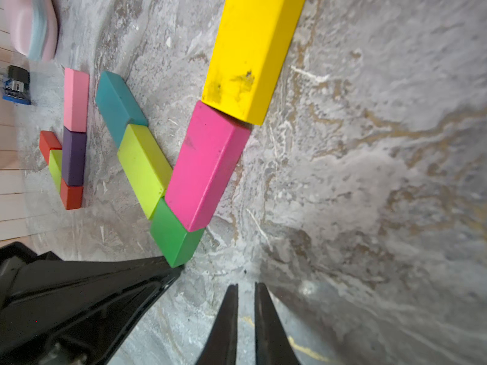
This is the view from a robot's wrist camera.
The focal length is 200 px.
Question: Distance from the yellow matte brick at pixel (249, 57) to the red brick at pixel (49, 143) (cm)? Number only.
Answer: 35.5

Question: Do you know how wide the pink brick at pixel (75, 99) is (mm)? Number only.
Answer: 25

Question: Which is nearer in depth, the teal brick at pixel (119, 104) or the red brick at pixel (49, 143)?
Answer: teal brick

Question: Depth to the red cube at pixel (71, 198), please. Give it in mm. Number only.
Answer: 252

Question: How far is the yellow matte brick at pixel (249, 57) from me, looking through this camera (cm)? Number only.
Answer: 8.4

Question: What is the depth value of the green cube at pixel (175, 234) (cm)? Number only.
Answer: 12.2

